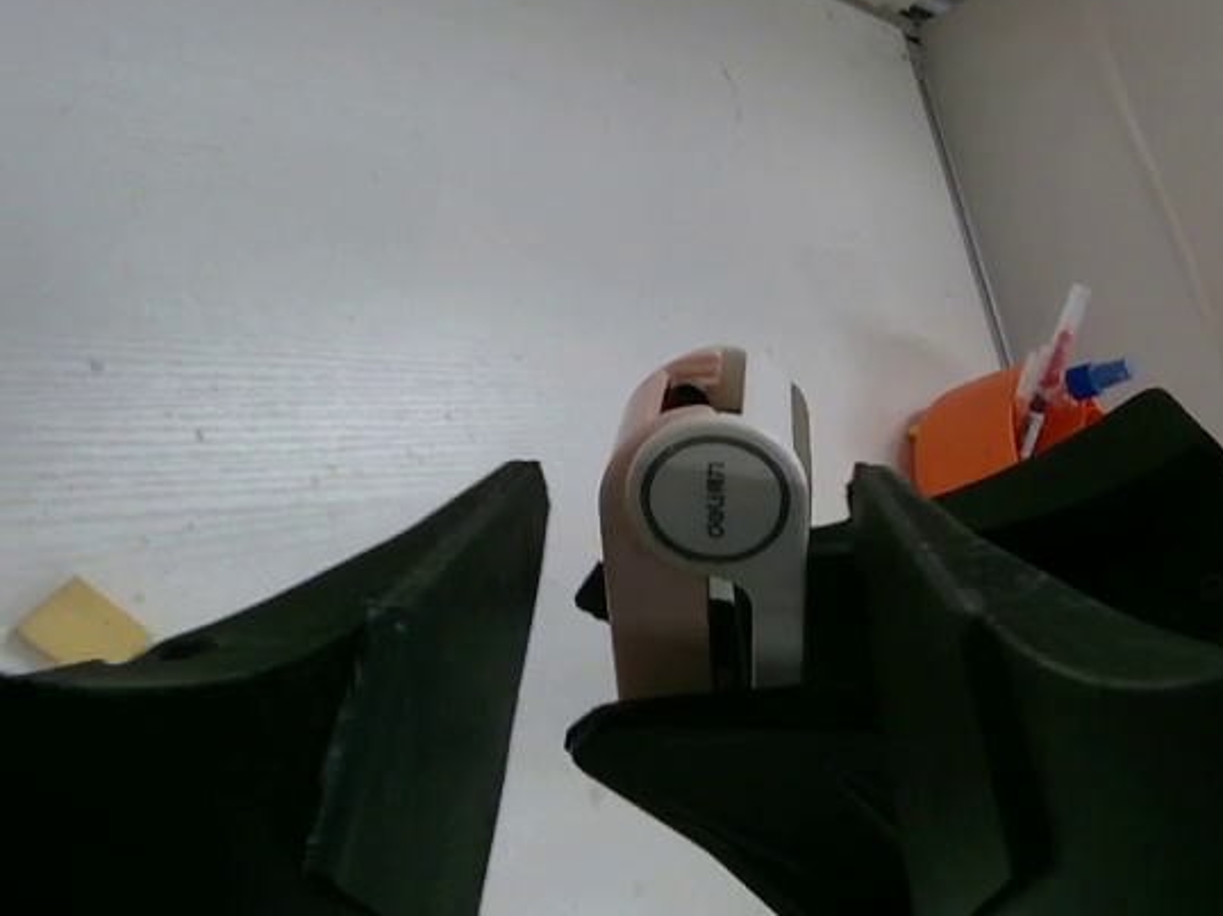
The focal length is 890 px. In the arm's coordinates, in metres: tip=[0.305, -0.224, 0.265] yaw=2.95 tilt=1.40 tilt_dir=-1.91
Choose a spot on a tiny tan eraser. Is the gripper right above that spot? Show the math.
Tiny tan eraser: at (73, 626)
Where the gripper would land: (699, 480)
Offset right in the picture ≈ -0.059 m
Offset up in the picture ≈ 0.003 m
Picture right, in the arm's axes = (cos(yaw), sin(yaw)) = (cos(2.95), sin(2.95)) = (-0.982, 0.190)
Picture up, in the arm's axes = (-sin(yaw), cos(yaw)) = (-0.190, -0.982)
Move = offset right * picture right + offset up * picture up = -0.059 * (-0.982, 0.190) + 0.003 * (-0.190, -0.982) = (0.057, -0.014) m
New position = tip + move = (0.305, -0.224) + (0.057, -0.014) = (0.362, -0.238) m
Distance to move = sqrt(0.057^2 + (-0.014)^2) = 0.059 m
Lined up (within 0.02 m)? 0.059 >= 0.02, so no
